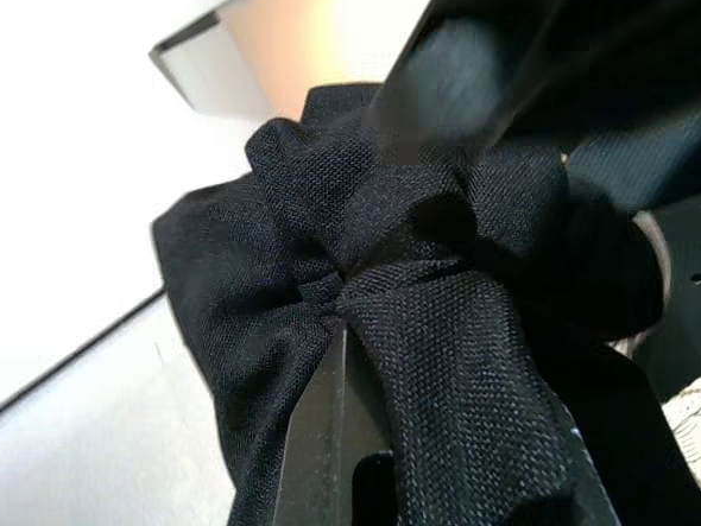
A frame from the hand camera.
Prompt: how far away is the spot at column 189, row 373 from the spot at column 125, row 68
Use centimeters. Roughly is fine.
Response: 97 cm.

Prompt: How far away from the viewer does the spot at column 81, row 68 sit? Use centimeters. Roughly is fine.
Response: 139 cm.

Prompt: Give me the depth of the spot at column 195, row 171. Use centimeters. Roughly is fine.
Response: 167 cm.

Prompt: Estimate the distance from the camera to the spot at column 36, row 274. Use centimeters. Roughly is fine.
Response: 148 cm.

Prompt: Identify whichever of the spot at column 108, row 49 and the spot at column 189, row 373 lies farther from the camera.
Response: The spot at column 108, row 49.

